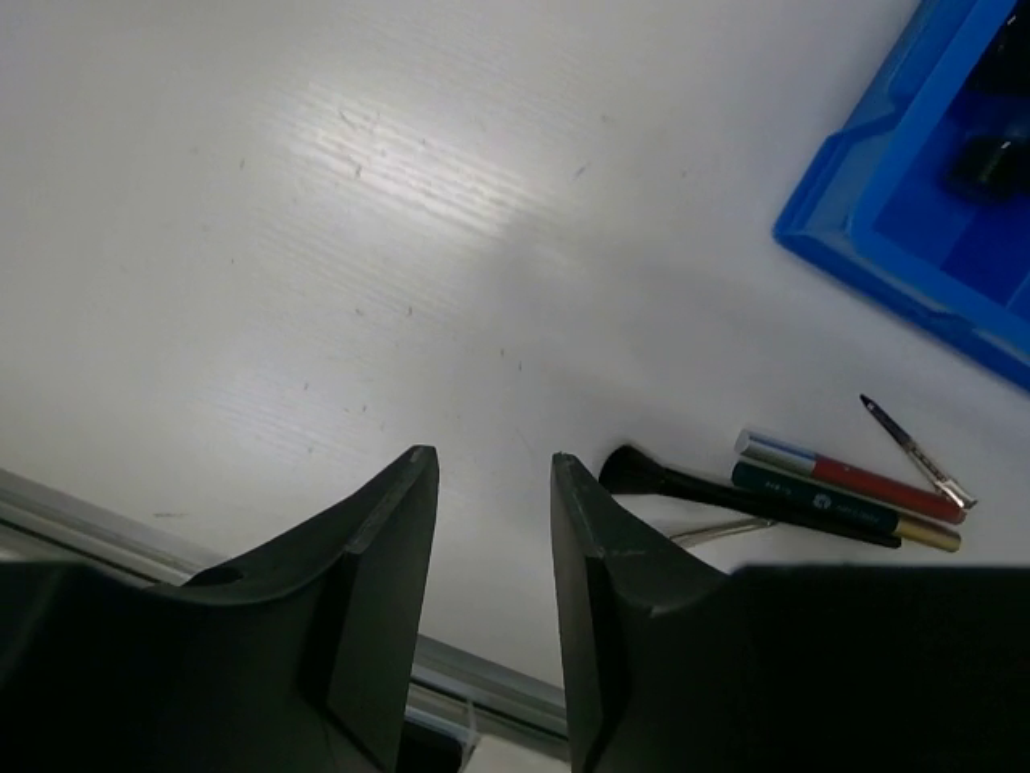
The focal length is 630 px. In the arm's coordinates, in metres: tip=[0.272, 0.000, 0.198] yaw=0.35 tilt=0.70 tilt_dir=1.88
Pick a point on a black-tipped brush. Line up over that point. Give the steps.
Black-tipped brush: at (631, 471)
Where the gripper would land: (493, 360)
Offset right in the picture ≈ 0.074 m
Offset up in the picture ≈ -0.058 m
Picture right, in the arm's axes = (cos(yaw), sin(yaw)) = (cos(0.35), sin(0.35)) = (0.939, 0.343)
Picture up, in the arm's axes = (-sin(yaw), cos(yaw)) = (-0.343, 0.939)
Move = offset right · picture right + offset up · picture up = 0.074 · (0.939, 0.343) + (-0.058) · (-0.343, 0.939) = (0.089, -0.029) m
Goal = tip + move = (0.272, 0.000) + (0.089, -0.029) = (0.361, -0.029) m
Distance to move = √(0.089² + (-0.029)²) = 0.094 m
Already lined up (within 0.02 m)? 0.094 ≥ 0.02, so no
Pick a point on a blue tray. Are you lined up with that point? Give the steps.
Blue tray: at (871, 216)
Where the gripper would land: (493, 360)
Offset right in the picture ≈ 0.143 m
Offset up in the picture ≈ 0.067 m
Picture right, in the arm's axes = (cos(yaw), sin(yaw)) = (cos(0.35), sin(0.35)) = (0.939, 0.343)
Picture up, in the arm's axes = (-sin(yaw), cos(yaw)) = (-0.343, 0.939)
Move = offset right · picture right + offset up · picture up = 0.143 · (0.939, 0.343) + 0.067 · (-0.343, 0.939) = (0.111, 0.112) m
Goal = tip + move = (0.272, 0.000) + (0.111, 0.112) = (0.383, 0.112) m
Distance to move = √(0.111² + 0.112²) = 0.158 m
Lined up (within 0.02 m)? 0.158 ≥ 0.02, so no
